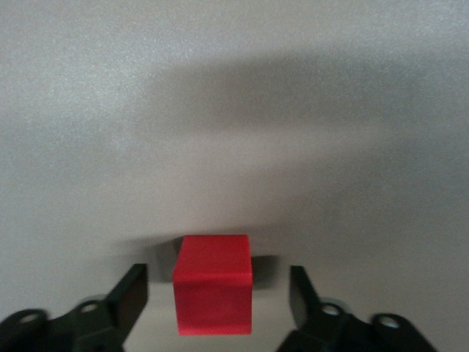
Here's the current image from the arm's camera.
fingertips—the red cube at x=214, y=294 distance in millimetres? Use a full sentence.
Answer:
From the fingertips, the distance to the red cube at x=214, y=294 comes to 36 mm.
